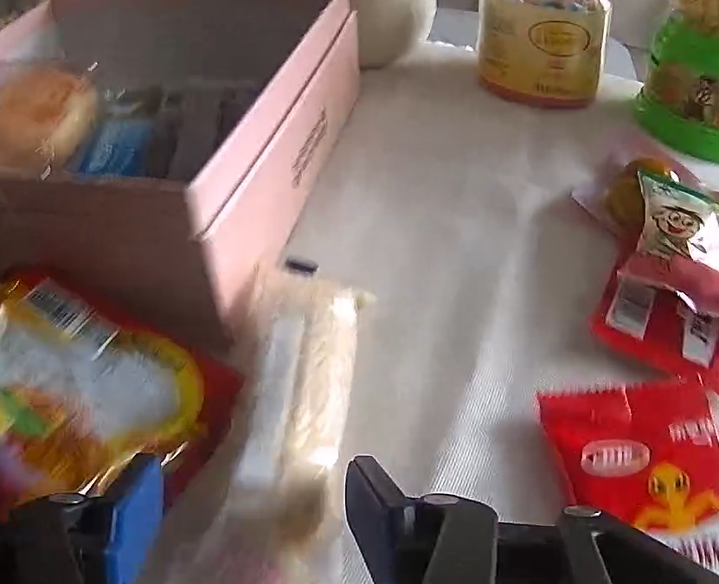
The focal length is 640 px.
less depth (the point at (515, 516) vs the point at (569, 325))	point at (515, 516)
less depth (the point at (394, 102) vs the point at (475, 184))	point at (475, 184)
less depth (the point at (291, 211) vs the point at (228, 55))	point at (291, 211)
camera depth of the point at (481, 135) (m)	0.337
the point at (291, 211) ↔ the point at (475, 184) distance (m)	0.093
